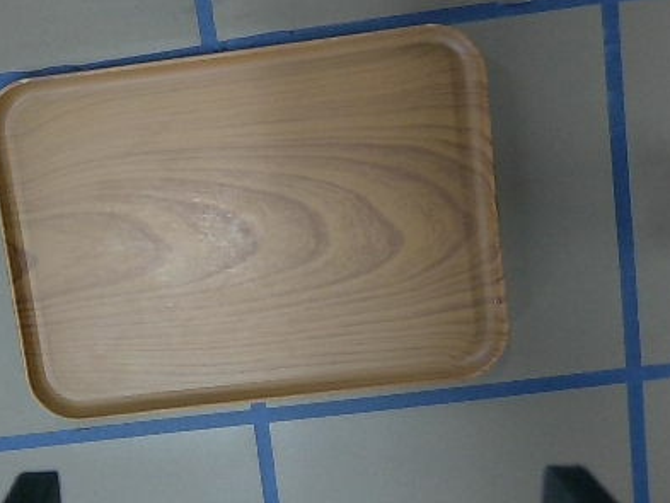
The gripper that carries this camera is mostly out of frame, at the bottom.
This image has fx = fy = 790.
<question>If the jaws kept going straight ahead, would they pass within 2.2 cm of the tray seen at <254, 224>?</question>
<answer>Yes</answer>
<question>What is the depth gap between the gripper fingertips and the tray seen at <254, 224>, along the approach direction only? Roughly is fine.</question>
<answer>34 cm</answer>
